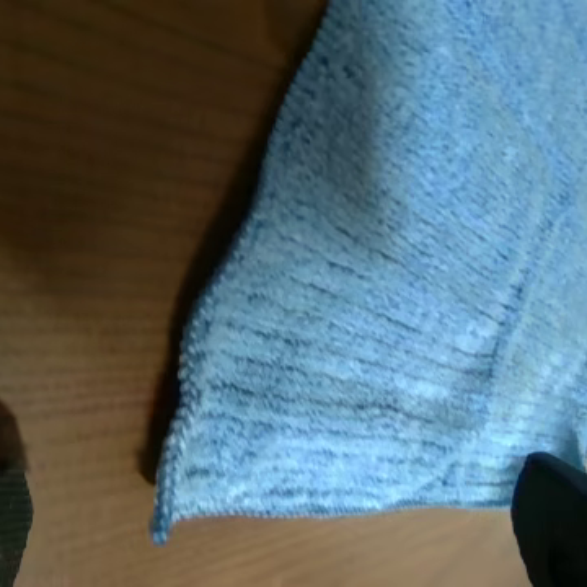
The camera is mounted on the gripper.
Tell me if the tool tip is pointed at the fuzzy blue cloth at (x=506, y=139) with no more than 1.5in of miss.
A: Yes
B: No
B
